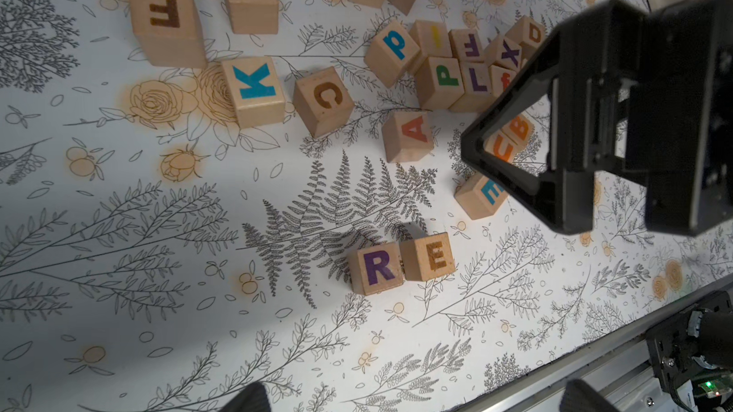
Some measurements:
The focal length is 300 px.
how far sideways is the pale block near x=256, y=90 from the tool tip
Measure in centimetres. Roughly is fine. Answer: Left: 10 centimetres
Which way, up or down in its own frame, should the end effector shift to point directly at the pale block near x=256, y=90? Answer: Up
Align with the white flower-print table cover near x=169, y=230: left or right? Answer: Left
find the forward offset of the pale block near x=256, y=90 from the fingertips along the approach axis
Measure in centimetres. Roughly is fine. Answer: 14 centimetres
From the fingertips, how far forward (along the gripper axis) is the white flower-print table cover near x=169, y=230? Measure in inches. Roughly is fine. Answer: 4 inches
